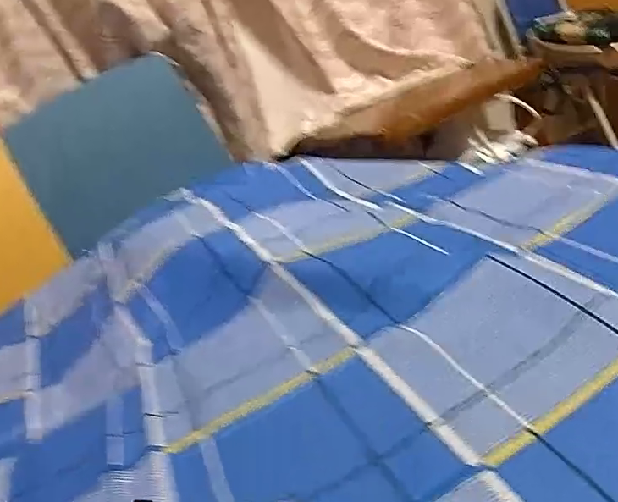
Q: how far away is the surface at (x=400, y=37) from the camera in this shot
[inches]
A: The depth is 51.1 inches.
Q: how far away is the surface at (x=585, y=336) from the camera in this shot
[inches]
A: The depth is 12.0 inches.
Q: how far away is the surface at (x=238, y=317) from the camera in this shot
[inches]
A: The depth is 20.4 inches.
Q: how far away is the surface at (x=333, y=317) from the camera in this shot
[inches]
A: The depth is 17.6 inches.
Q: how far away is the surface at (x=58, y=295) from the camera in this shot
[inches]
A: The depth is 32.1 inches.
